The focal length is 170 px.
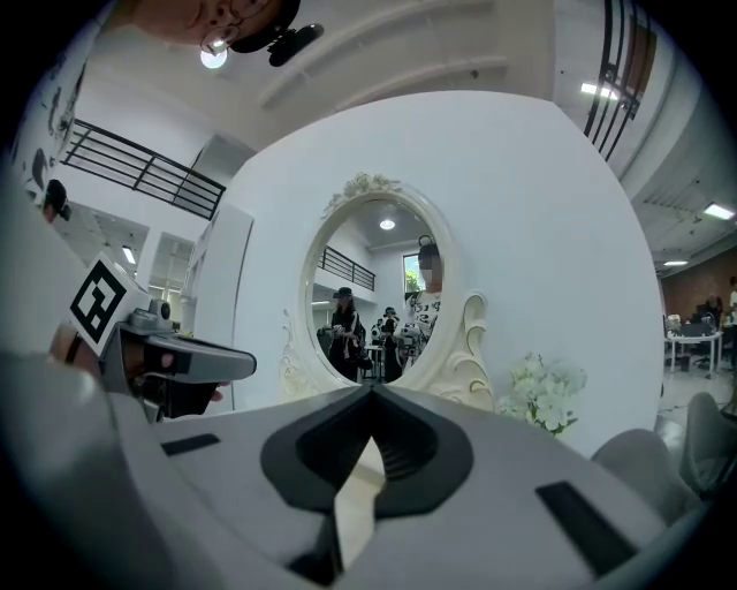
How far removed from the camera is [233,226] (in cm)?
95.6

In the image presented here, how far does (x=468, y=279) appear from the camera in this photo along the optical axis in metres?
0.343

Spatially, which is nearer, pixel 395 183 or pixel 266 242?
pixel 395 183

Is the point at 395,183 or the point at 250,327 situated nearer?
the point at 395,183

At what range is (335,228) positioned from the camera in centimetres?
58.7

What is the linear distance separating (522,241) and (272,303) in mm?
880

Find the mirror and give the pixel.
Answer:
(386, 293)

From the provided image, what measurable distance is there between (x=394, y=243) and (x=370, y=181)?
0.222m

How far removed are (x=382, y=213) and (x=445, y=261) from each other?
255 mm

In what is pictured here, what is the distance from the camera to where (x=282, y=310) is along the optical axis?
2.113 ft

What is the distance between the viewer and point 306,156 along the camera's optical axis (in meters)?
0.844

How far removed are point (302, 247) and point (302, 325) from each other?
0.935 ft

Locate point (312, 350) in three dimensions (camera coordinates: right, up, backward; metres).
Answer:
(-0.184, -0.170, -0.525)

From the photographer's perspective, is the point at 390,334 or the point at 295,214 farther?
the point at 295,214

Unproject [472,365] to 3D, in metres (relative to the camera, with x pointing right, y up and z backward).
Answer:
(0.199, -0.133, -0.299)

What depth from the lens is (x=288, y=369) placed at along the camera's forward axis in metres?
0.545

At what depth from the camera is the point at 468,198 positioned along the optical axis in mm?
370

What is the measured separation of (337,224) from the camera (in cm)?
57.9
